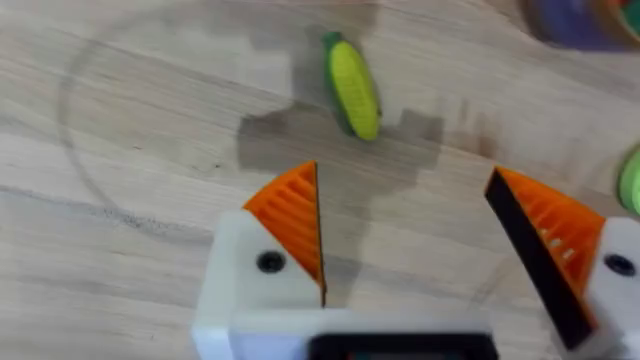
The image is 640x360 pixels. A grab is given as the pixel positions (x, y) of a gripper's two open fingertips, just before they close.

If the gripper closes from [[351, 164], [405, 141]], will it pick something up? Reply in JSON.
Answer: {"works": false, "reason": "misses"}

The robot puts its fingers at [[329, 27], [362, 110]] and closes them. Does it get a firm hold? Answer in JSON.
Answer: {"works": false, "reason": "finger_hits_object"}

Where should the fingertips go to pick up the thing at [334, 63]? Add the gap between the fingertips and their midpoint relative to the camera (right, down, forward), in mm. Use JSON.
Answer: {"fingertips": [[323, 102], [378, 75]], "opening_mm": 54, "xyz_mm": [30, -83, 319]}

